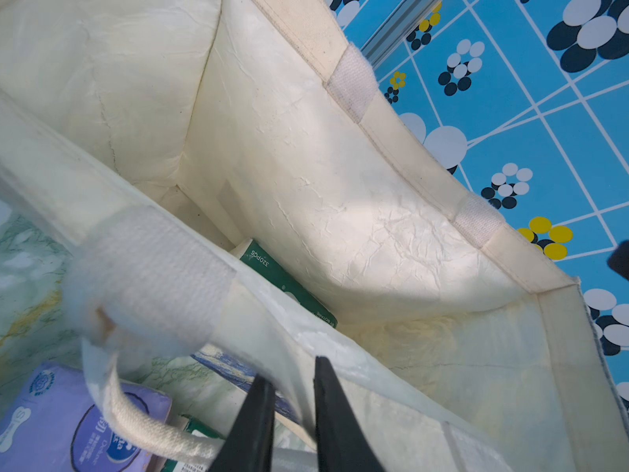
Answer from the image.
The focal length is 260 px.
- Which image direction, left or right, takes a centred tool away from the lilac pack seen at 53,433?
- Right.
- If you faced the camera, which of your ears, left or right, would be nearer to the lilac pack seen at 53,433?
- Right.
